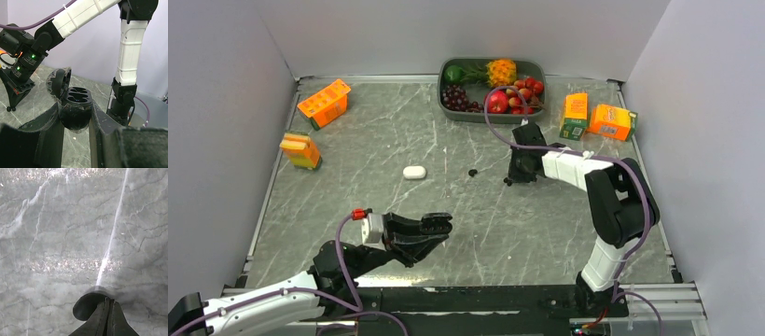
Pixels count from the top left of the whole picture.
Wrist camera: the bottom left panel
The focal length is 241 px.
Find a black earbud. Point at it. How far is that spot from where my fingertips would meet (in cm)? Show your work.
Where the fingertips would meet: pixel (110, 307), depth ≈ 14.9 cm
Black earbud: pixel (84, 306), depth ≈ 15.0 cm
Ahead = object depth − fingertip depth = 15.0 − 14.9 = 0.1 cm
Right of the fingertips ≈ -1.6 cm
Down from the fingertips ≈ 0.0 cm
Distance = √(ahead² + right² + down²) = √(0.1² + (-1.6)² + 0.0²) = 1.6 cm
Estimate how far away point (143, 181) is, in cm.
12.3
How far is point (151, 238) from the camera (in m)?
0.133
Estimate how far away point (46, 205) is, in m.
0.139
